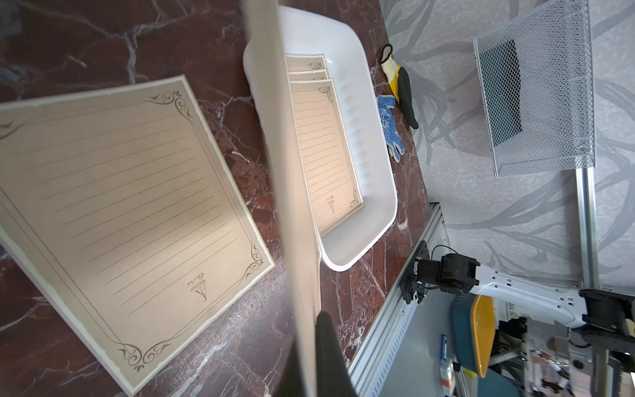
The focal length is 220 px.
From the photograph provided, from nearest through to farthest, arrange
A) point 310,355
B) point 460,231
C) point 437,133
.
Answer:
1. point 310,355
2. point 437,133
3. point 460,231

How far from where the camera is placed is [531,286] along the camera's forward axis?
1.643 ft

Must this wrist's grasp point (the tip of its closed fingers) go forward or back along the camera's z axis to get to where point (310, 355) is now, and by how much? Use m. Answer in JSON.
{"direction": "back", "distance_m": 0.024}

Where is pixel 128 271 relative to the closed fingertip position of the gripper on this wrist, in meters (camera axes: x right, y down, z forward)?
(-0.185, 0.018, 0.123)

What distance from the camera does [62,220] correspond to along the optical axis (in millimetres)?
191

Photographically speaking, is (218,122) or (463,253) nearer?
(218,122)

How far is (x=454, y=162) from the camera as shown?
0.769m

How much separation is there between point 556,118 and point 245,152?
75.3cm

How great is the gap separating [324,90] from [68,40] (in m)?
0.340

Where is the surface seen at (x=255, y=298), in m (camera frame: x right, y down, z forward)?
(-0.084, 0.132, 0.309)

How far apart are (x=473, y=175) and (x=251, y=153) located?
2.488ft

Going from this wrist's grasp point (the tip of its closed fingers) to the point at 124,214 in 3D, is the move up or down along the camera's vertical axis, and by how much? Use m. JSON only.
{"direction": "up", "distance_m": 0.034}

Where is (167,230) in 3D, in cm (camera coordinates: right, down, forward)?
(-16.2, 3.4, 24.4)

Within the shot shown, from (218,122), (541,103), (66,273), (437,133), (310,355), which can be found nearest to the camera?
(310,355)

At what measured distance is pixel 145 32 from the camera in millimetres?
242

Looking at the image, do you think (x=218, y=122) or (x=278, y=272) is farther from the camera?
(x=278, y=272)

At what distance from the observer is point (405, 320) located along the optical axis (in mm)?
597

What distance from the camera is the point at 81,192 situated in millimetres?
200

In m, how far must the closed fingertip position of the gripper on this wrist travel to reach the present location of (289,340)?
0.297

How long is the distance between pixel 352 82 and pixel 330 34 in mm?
94

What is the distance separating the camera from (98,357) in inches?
7.87

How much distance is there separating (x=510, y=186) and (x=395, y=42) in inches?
22.42

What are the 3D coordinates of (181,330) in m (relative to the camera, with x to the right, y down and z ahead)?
(-0.149, 0.138, 0.245)

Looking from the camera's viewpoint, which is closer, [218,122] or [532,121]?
[218,122]

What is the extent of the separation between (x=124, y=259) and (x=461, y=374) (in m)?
1.083

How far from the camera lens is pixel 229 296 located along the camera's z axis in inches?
11.18

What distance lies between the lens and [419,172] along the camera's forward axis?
2.464ft
